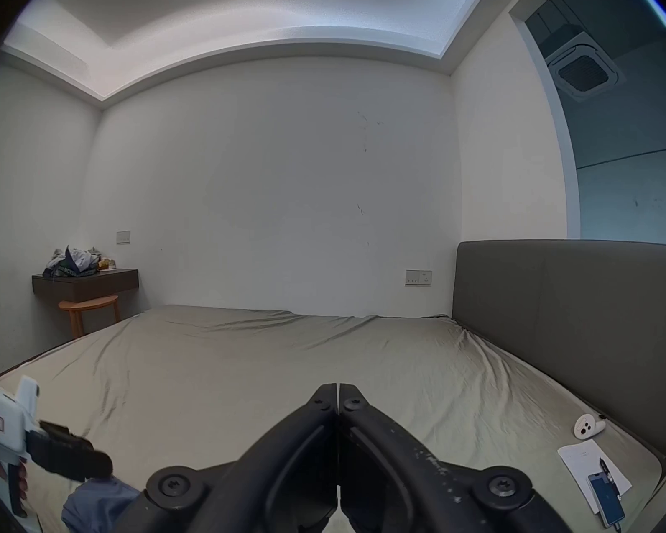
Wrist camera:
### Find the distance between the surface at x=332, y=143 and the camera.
1.38 metres

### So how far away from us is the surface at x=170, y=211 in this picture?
1.39 metres

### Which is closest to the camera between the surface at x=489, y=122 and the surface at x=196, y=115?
the surface at x=489, y=122

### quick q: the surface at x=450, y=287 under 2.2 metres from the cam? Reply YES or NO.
YES

